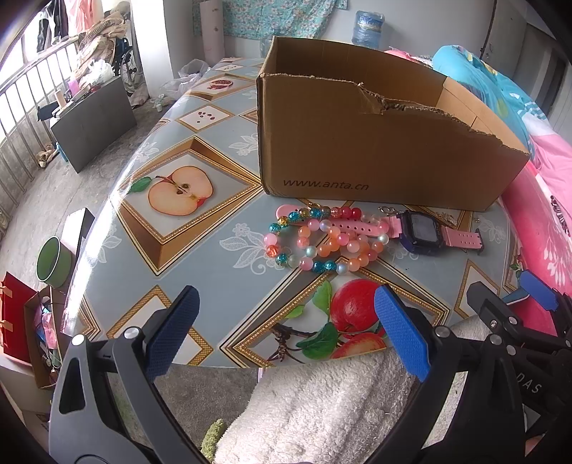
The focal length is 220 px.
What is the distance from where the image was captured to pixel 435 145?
0.14m

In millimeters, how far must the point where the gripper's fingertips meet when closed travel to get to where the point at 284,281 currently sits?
30

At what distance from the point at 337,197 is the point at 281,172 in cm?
6.0

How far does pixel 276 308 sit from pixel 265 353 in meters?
0.03

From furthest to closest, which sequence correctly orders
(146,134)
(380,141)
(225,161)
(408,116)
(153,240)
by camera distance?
1. (146,134)
2. (225,161)
3. (153,240)
4. (380,141)
5. (408,116)

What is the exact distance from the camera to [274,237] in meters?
0.17

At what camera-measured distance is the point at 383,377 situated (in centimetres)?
13.2

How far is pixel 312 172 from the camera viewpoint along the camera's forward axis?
174mm

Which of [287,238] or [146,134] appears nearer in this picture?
[287,238]

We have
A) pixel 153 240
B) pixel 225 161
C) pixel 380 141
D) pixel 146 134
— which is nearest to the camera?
pixel 380 141

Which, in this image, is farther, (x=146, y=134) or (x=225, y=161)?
(x=146, y=134)

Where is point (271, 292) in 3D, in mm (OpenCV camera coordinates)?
(-12, 48, 154)

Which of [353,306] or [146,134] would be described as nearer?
[353,306]

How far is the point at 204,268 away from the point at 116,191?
0.16 m

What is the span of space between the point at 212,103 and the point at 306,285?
317 millimetres

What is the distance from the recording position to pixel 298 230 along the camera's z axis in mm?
182

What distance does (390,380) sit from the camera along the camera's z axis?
13.2cm

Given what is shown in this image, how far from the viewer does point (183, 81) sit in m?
1.23

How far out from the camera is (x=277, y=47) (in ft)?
0.78

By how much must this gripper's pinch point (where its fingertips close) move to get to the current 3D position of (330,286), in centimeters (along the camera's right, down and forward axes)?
(3.3, 1.0, 2.9)

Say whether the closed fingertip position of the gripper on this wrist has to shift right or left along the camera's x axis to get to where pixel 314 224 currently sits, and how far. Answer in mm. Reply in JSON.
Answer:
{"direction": "right", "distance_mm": 22}

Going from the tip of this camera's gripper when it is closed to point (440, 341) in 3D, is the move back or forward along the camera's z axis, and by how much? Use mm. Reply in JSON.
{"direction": "back", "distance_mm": 72}

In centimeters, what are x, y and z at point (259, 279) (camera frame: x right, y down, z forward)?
(-2.1, 3.9, 15.9)

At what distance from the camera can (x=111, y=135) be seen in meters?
0.99

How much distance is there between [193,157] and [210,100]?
163 mm

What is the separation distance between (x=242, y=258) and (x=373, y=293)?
10.6 centimetres

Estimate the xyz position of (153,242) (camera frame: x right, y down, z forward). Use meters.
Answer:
(-0.117, 0.013, 0.166)
